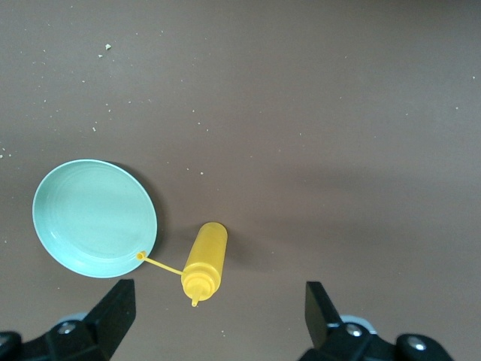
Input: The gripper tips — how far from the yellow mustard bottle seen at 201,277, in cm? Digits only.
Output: 18.6
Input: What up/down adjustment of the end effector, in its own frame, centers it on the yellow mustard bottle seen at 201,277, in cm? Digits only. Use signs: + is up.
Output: -7.2
